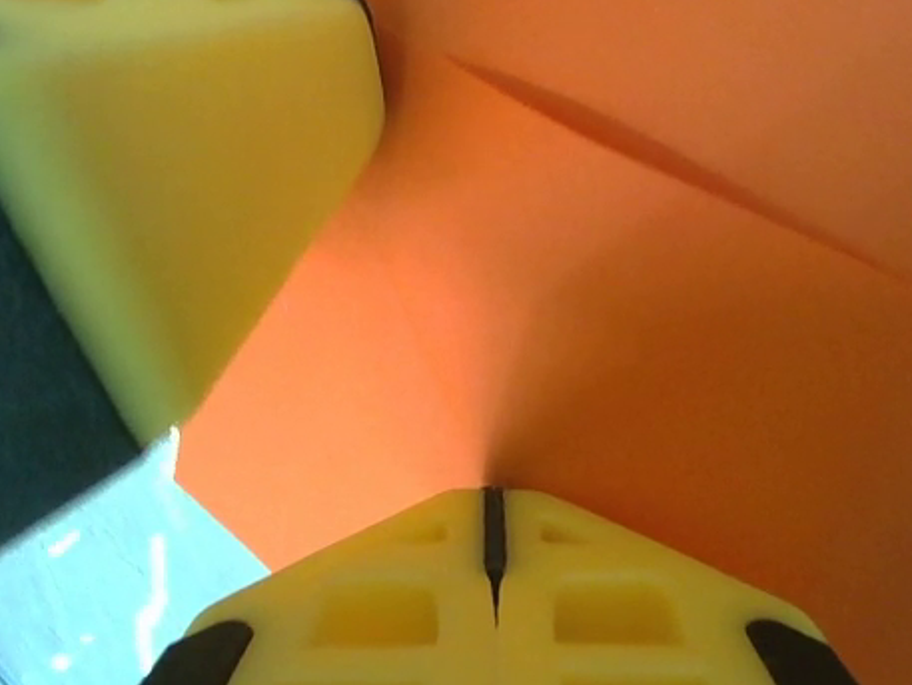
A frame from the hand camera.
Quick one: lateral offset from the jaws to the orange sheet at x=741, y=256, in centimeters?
right: 2
